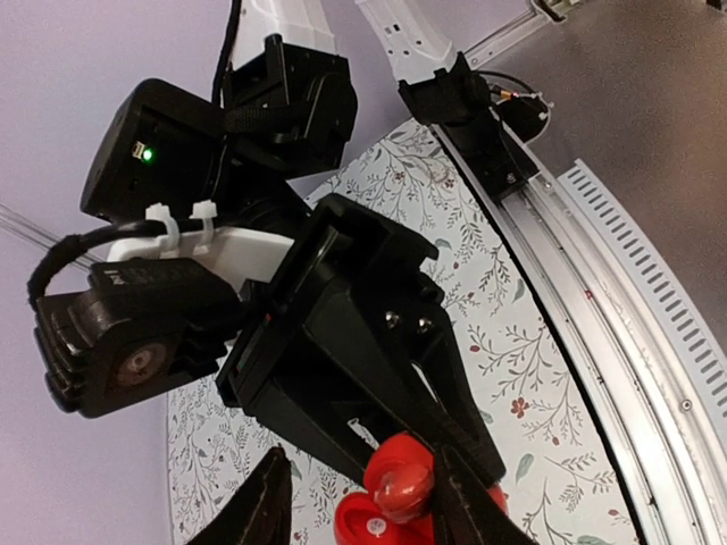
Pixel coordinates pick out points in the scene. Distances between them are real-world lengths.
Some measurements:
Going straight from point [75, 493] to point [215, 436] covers 11.6 inches.
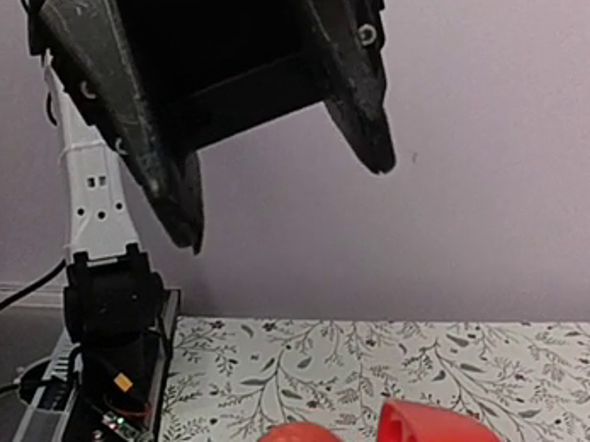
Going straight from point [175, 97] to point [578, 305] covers 32.7 inches.
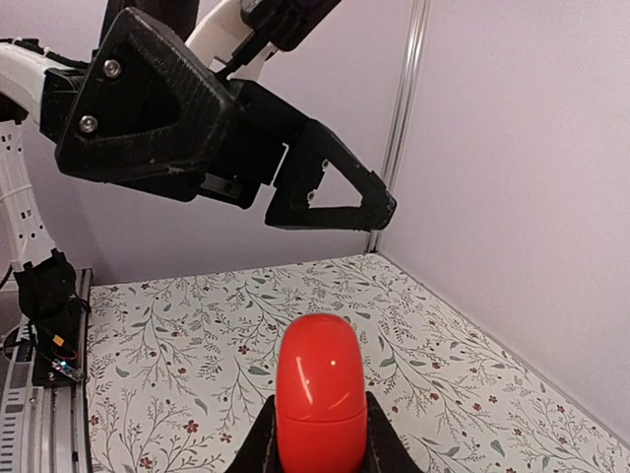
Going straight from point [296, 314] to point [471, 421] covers 13.9 inches.
